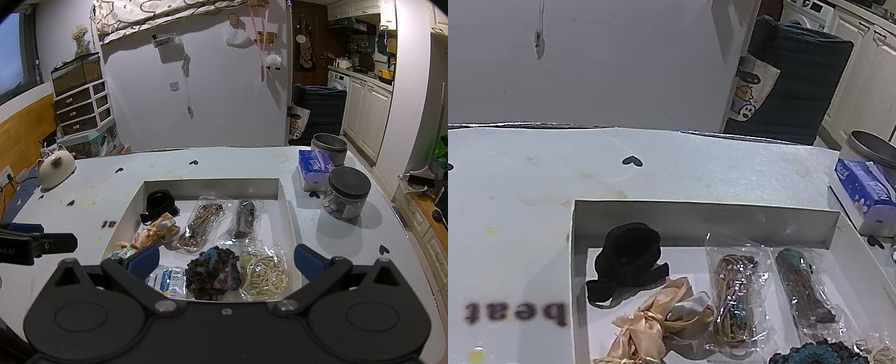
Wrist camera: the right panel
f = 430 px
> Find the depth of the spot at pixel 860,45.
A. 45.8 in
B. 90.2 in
B.
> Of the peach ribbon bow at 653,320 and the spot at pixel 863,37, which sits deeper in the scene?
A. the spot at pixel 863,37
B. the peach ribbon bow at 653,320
A.
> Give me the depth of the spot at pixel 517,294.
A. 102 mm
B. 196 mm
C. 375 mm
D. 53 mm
C.
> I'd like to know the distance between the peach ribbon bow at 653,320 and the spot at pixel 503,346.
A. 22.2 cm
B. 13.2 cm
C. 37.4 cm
B.
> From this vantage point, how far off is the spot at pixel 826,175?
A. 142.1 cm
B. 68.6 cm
B.
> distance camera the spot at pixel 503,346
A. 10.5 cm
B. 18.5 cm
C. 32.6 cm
C.
